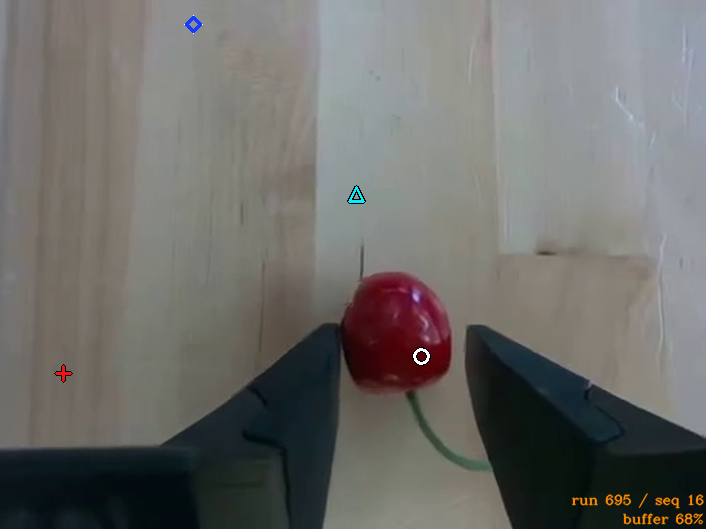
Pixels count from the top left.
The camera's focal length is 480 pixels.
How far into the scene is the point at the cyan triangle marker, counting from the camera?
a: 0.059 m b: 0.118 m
b: 0.118 m
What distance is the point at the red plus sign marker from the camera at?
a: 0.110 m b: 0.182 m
a: 0.110 m
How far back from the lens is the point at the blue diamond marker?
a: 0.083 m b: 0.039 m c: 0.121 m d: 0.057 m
c: 0.121 m
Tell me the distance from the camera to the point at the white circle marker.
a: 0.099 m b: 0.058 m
a: 0.099 m
